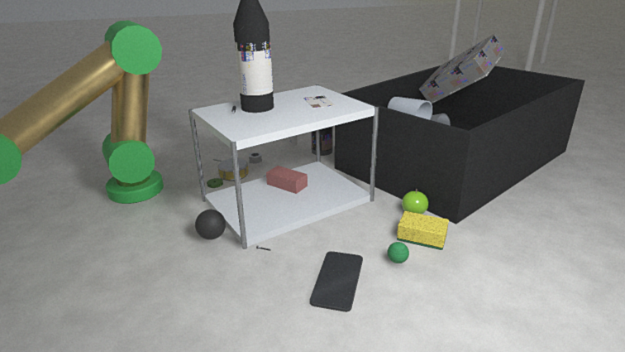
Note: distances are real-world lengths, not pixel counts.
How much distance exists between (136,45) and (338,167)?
610 millimetres

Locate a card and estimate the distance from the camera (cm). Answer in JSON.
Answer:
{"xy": [319, 101], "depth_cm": 101.9}

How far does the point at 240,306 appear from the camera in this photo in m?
0.757

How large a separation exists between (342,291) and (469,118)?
3.256 ft

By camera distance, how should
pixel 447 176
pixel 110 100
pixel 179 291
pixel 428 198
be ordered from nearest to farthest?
pixel 179 291, pixel 447 176, pixel 428 198, pixel 110 100

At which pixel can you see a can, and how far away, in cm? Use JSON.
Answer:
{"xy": [227, 169], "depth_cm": 117.9}

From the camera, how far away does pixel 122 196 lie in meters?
1.076

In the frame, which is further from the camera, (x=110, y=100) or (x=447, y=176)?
(x=110, y=100)

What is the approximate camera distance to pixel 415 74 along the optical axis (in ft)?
4.388

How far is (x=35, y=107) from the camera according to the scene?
2.967 ft

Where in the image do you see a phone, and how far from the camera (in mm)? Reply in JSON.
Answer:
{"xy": [336, 282], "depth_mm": 800}

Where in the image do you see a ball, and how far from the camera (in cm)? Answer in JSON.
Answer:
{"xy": [210, 224], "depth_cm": 90.3}

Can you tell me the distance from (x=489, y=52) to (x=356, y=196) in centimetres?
57.3

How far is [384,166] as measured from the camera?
1096 millimetres

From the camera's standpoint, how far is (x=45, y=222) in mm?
1017

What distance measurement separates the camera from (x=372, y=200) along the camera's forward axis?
1.077 meters

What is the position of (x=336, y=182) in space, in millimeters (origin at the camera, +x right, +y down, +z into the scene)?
(63, 18, 1135)

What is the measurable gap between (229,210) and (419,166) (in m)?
0.462

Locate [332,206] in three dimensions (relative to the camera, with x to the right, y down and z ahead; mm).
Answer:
(49, 74, 1026)

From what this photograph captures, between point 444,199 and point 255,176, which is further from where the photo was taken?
point 255,176

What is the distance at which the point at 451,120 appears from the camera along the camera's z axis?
1.579 m
